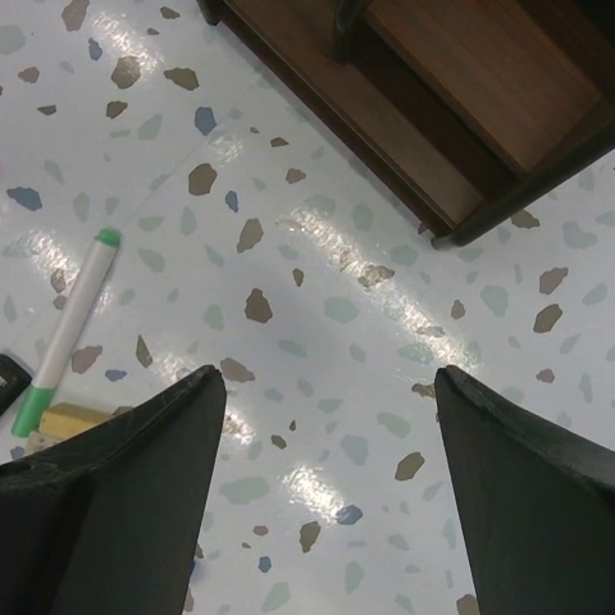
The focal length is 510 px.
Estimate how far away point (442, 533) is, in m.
0.300
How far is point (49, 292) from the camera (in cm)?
27.9
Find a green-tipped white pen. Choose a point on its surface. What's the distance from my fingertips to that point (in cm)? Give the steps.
Where the fingertips would meet: pixel (328, 376), depth ≈ 14.9 cm
Green-tipped white pen: pixel (85, 294), depth ≈ 27.6 cm
Forward = object depth - fingertip depth = 27.6 - 14.9 = 12.7 cm
Right of the fingertips ≈ -13.5 cm
Down from the fingertips ≈ -3.0 cm
Total distance = √(forward² + right² + down²) = √(12.7² + (-13.5)² + (-3.0)²) = 18.8 cm
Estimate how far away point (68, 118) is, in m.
0.275
